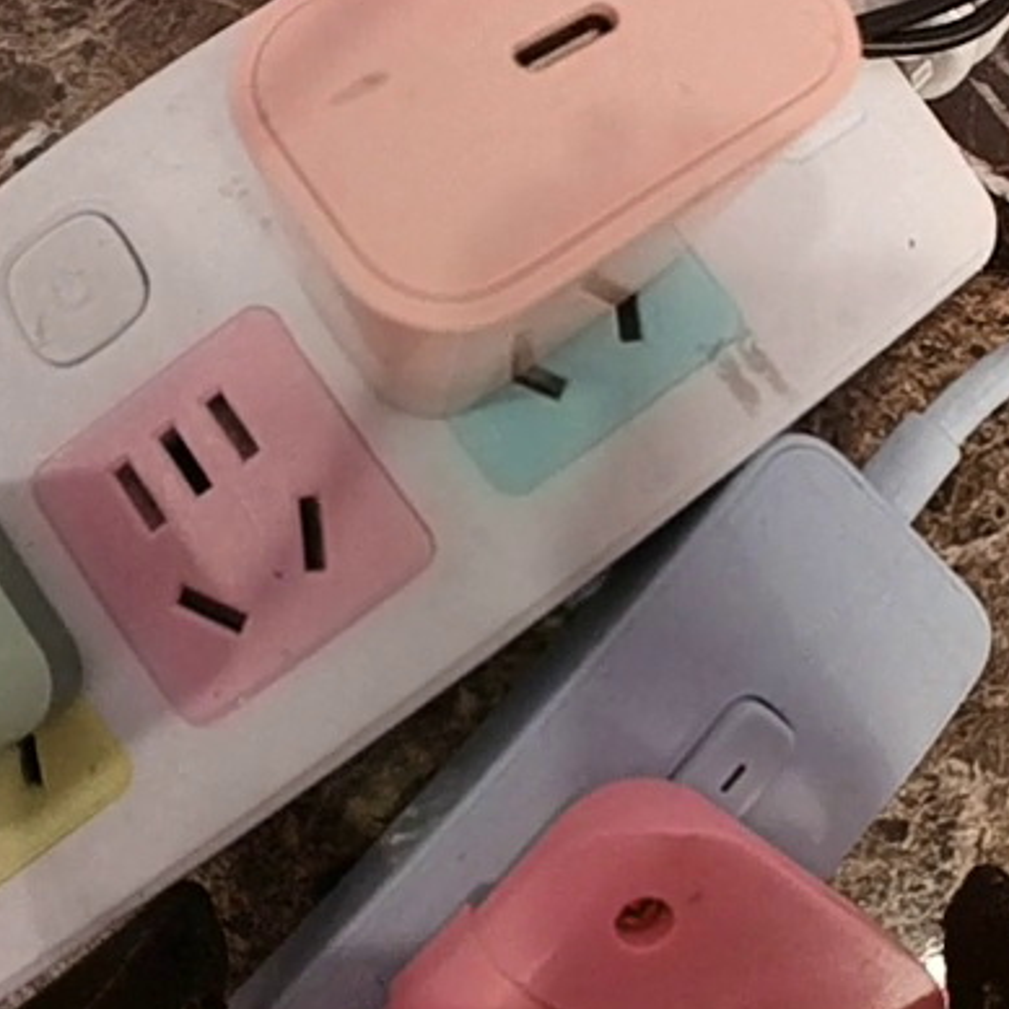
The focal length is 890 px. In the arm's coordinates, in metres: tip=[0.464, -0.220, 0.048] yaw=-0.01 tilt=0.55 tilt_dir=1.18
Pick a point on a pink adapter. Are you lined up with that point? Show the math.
Pink adapter: pixel (507, 86)
Spot straight below the gripper: (590, 935)
Offset right in the picture ~ -0.014 m
Offset up in the picture ~ 0.074 m
Picture right, in the arm's axes = (cos(yaw), sin(yaw)) = (cos(-0.01), sin(-0.01)) = (1.000, -0.010)
Picture up, in the arm's axes = (-sin(yaw), cos(yaw)) = (0.010, 1.000)
Move = offset right * picture right + offset up * picture up = -0.014 * (1.000, -0.010) + 0.074 * (0.010, 1.000) = (-0.013, 0.074) m
Goal = tip + move = (0.464, -0.220) + (-0.013, 0.074) = (0.451, -0.146) m
Distance to move = sqrt((-0.013)**2 + 0.074**2) = 0.075 m
Lined up (within 0.02 m)? 0.075 >= 0.02, so no
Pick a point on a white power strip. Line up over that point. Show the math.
White power strip: pixel (40, 312)
Spot straight below the gripper: (590, 935)
Offset right in the picture ~ -0.061 m
Offset up in the picture ~ 0.071 m
Picture right, in the arm's axes = (cos(yaw), sin(yaw)) = (cos(-0.01), sin(-0.01)) = (1.000, -0.010)
Picture up, in the arm's axes = (-sin(yaw), cos(yaw)) = (0.010, 1.000)
Move = offset right * picture right + offset up * picture up = -0.061 * (1.000, -0.010) + 0.071 * (0.010, 1.000) = (-0.060, 0.072) m
Goal = tip + move = (0.464, -0.220) + (-0.060, 0.072) = (0.404, -0.148) m
Distance to move = sqrt((-0.060)**2 + 0.072**2) = 0.094 m
Already lined up (within 0.02 m)? 0.094 >= 0.02, so no
